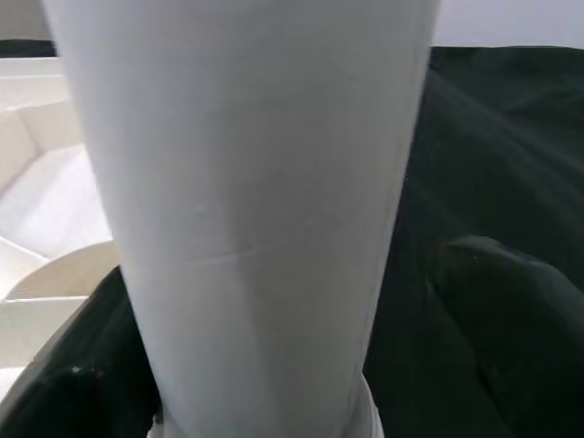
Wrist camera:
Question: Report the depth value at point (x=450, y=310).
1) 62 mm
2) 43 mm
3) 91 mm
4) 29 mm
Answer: 3) 91 mm

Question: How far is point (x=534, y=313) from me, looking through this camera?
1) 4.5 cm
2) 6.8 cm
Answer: 2) 6.8 cm

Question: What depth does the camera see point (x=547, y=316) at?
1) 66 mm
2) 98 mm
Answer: 1) 66 mm

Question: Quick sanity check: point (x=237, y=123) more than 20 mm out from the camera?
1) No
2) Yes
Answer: 2) Yes

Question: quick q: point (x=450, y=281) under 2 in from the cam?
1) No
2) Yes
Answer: 1) No

